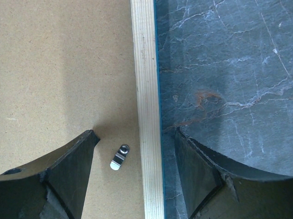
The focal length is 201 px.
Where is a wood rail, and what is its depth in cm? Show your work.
Position in the image: (145, 69)
Edge pixels: (138, 111), (159, 109)
Size in pixels = sqrt((159 - 138)**2 + (111 - 109)**2) = 21 px
True size ~ 1.4 cm
Depth = focal length * true size / size in pixels = 201 * 1.4 / 21 = 13.4 cm
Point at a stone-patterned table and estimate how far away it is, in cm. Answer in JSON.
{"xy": [242, 69], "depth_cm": 13.9}
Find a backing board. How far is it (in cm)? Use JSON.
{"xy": [33, 60], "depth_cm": 15.1}
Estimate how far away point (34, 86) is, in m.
0.154
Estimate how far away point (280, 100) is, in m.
0.138
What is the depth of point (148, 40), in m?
0.127
